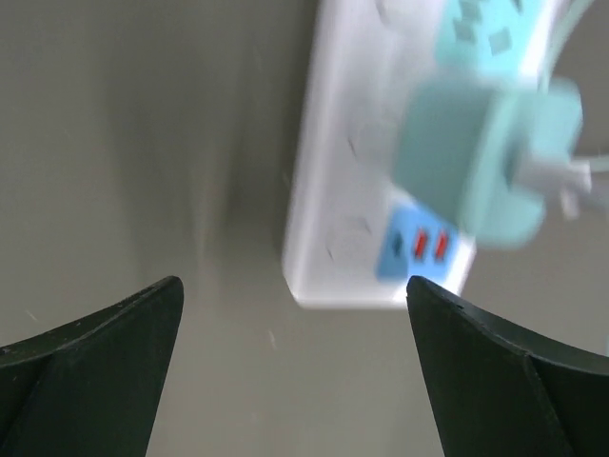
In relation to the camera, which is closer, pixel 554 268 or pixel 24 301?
pixel 24 301

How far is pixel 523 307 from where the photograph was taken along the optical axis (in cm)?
23.5

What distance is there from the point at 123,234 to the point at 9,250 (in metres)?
0.045

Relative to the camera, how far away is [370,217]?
146 millimetres

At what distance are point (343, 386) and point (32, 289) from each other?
0.173 m

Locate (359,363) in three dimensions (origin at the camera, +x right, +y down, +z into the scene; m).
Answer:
(0.033, 0.079, 0.224)

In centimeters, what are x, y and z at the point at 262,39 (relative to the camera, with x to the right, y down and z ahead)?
(-1.6, -7.2, 13.9)

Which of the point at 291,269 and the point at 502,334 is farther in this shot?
the point at 291,269

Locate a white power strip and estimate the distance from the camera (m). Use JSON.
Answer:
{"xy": [348, 181], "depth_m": 0.138}

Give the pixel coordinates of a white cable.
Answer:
[571, 177]

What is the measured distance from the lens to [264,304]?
190 millimetres

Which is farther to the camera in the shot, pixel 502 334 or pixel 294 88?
pixel 294 88

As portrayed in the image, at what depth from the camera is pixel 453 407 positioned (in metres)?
0.105

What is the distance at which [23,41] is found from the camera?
0.124 m

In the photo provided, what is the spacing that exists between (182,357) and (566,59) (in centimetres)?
23.5

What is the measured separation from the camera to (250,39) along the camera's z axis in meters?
0.138

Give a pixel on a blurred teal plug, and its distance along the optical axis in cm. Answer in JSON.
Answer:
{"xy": [485, 158], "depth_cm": 9.9}

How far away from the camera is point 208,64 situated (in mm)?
138

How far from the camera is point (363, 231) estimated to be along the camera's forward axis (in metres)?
0.148

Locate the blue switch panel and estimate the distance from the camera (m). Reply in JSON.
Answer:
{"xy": [419, 248], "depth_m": 0.156}

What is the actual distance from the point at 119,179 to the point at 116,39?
0.168 ft
